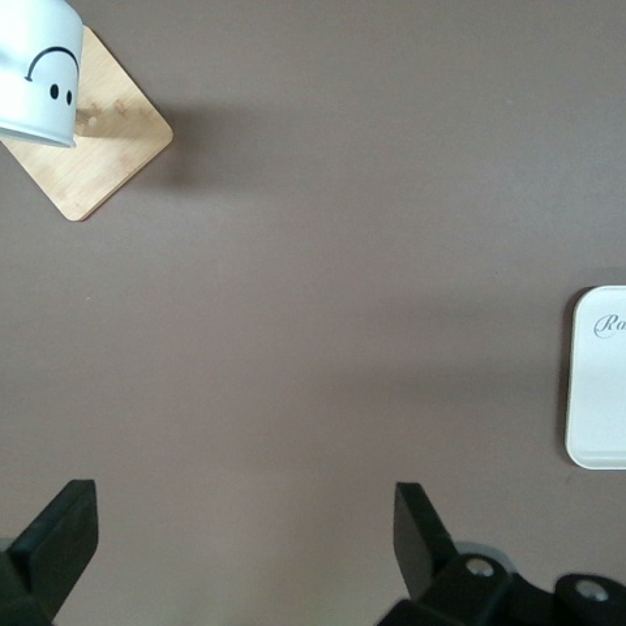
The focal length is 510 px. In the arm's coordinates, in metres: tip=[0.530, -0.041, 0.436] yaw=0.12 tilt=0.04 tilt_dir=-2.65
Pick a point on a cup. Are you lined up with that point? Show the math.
Cup: at (8, 85)
Going straight down, the gripper lands at: (285, 331)
Gap right in the picture ≈ -0.155 m
Gap up in the picture ≈ 0.190 m
Picture right, in the arm's axes = (cos(yaw), sin(yaw)) = (cos(0.12), sin(0.12)) = (0.993, 0.120)
Picture up, in the arm's axes = (-sin(yaw), cos(yaw)) = (-0.120, 0.993)
Move = gap right × picture right + gap up × picture up = -0.155 × (0.993, 0.120) + 0.190 × (-0.120, 0.993) = (-0.177, 0.170) m
Target = tip + move = (0.530, -0.041) + (-0.177, 0.170) = (0.353, 0.129) m
Length of the move = √((-0.177)² + 0.170²) = 0.245 m
Lined up (within 0.02 m)? 0.245 ≥ 0.02, so no
